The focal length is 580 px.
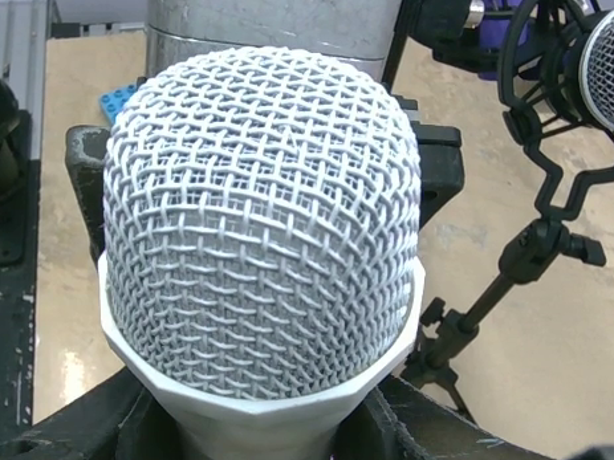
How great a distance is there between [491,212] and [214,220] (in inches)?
24.24

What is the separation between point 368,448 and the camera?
0.278 feet

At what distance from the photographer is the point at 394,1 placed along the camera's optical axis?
0.333 feet

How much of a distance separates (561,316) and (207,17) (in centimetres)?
56.7

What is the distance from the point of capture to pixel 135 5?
2.593 ft

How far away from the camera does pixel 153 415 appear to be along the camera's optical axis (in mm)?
85

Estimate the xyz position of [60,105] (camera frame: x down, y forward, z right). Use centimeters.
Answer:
(-14.6, 66.8, -29.1)

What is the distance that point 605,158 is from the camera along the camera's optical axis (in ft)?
2.291

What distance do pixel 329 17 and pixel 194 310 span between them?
0.191 feet

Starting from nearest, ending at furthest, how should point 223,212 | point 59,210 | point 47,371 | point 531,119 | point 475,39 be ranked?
1. point 223,212
2. point 531,119
3. point 475,39
4. point 47,371
5. point 59,210

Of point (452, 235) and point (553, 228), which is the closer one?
point (553, 228)

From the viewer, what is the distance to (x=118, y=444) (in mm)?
70

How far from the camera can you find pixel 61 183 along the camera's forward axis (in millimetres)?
610

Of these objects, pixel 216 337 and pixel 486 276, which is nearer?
pixel 216 337

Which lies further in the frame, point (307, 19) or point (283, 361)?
point (307, 19)

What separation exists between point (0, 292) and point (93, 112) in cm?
24.3

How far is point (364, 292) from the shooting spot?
0.068m

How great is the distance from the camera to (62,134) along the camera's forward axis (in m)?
0.643

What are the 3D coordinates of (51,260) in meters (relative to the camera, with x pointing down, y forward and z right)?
(0.031, 0.559, -0.257)

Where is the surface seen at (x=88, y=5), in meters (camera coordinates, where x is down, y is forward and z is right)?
(-0.302, 0.776, -0.297)

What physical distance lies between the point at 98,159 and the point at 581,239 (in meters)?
0.239

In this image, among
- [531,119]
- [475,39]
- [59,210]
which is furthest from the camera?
[59,210]

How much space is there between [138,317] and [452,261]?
0.559 meters
